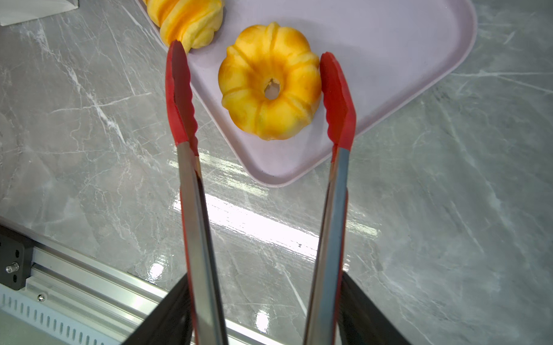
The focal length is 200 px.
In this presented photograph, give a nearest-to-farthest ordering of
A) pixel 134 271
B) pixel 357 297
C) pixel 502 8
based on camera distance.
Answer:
pixel 357 297 → pixel 502 8 → pixel 134 271

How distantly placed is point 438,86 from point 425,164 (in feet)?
0.21

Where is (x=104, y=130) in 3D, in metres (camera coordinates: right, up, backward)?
(-0.202, 0.046, -0.226)

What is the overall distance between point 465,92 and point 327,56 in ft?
0.43

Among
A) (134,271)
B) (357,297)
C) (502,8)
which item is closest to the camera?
(357,297)

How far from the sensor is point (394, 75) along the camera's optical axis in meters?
0.18

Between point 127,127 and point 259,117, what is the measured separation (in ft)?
0.56

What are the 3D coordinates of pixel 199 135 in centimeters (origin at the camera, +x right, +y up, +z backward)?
(-8.4, 3.7, -21.4)

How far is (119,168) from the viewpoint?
0.23m

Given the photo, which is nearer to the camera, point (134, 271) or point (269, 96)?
point (269, 96)

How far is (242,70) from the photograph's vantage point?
15.4cm

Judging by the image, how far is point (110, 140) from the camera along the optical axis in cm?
22.7

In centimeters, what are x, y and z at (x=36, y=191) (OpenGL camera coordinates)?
(-31.3, -2.4, -24.9)

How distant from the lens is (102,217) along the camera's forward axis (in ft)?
0.79

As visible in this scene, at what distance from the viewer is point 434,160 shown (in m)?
0.19

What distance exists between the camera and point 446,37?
0.576 ft

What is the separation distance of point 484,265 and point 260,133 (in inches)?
9.18

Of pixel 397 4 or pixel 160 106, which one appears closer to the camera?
pixel 397 4

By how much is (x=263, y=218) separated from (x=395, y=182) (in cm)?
13.1

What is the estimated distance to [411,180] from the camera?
196mm

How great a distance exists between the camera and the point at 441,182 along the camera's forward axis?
19.4 centimetres

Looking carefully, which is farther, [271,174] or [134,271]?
[134,271]

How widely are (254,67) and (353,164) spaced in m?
0.12
